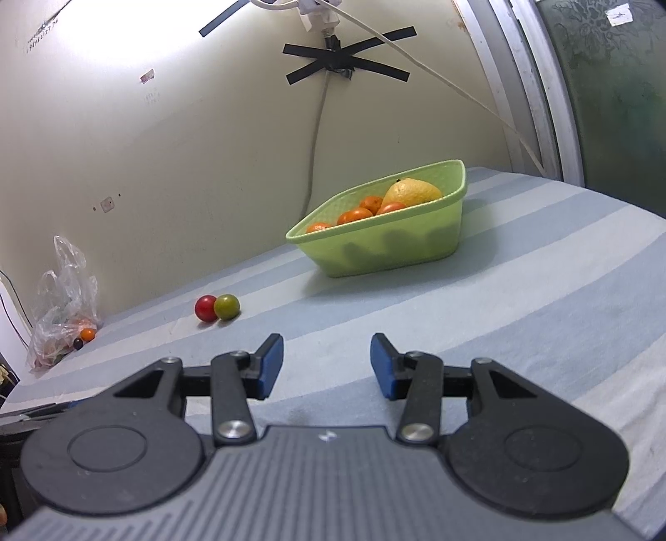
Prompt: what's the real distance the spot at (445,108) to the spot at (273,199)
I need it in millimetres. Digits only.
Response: 342

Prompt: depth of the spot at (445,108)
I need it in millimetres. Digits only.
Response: 459

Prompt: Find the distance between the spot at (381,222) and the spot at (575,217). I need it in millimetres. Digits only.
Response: 182

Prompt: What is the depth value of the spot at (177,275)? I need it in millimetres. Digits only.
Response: 564

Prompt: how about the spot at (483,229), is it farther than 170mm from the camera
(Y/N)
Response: Y.

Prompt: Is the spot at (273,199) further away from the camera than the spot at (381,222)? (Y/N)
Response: Y.

